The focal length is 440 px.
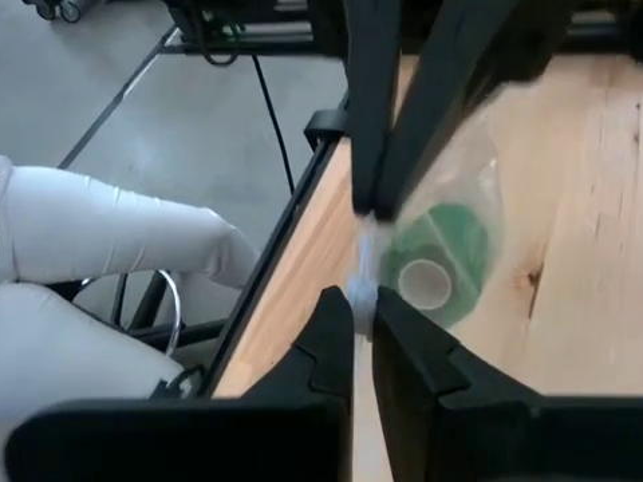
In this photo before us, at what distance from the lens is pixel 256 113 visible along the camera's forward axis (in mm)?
1607

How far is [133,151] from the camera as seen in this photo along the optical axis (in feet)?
5.731

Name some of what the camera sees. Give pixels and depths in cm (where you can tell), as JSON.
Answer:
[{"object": "clear wrapper", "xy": [450, 201]}, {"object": "bandage", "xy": [436, 255]}, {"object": "seated person", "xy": [50, 255], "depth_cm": 63.7}]

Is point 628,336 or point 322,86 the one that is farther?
point 322,86

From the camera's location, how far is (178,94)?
1850mm

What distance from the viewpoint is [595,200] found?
28.8 cm

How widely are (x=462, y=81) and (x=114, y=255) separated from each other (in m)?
0.693

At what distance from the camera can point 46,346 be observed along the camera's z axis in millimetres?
573

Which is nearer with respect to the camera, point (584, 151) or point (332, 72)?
point (584, 151)

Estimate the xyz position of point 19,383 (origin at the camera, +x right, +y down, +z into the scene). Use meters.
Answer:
(-0.394, 0.186, 0.555)

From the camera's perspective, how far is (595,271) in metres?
0.266

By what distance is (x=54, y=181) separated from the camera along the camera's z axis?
66.7 centimetres

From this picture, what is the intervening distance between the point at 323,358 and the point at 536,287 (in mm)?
244

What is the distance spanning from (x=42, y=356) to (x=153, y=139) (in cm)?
134.0

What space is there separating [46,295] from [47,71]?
2.369 metres

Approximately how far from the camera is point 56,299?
63.0cm

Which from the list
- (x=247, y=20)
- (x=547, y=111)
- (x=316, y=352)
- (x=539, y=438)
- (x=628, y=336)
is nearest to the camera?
(x=539, y=438)

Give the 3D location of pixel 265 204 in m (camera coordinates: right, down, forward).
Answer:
(-0.175, -0.116, 1.367)
